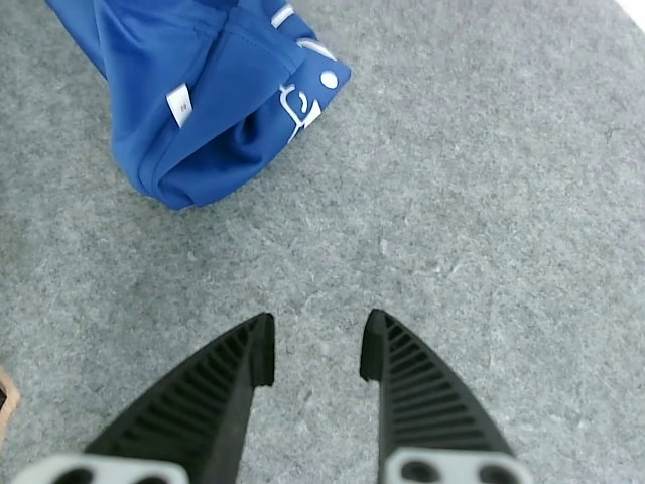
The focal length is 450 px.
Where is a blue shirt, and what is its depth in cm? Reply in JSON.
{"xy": [202, 91], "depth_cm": 24.5}
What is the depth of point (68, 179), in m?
0.269
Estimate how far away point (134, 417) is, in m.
0.087
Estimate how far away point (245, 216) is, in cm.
28.1
